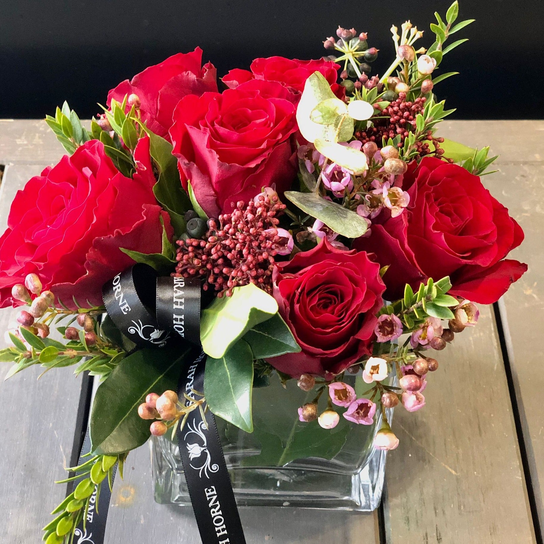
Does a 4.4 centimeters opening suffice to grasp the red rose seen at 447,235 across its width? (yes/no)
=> No.
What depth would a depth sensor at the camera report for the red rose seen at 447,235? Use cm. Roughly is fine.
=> 36 centimeters.
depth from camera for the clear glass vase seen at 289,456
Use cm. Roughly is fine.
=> 45 centimeters.
